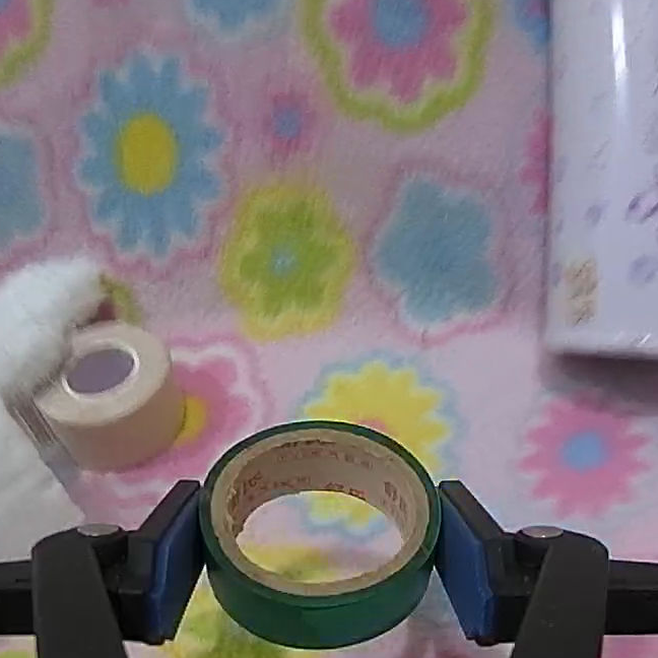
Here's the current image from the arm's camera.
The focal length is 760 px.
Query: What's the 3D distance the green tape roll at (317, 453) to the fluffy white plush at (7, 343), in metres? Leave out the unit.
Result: 0.142
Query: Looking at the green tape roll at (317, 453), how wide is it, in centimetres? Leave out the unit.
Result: 3.9
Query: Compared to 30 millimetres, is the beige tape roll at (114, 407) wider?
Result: yep
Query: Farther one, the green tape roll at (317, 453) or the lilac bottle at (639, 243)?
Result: lilac bottle
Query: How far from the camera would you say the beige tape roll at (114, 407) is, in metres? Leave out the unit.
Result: 0.235
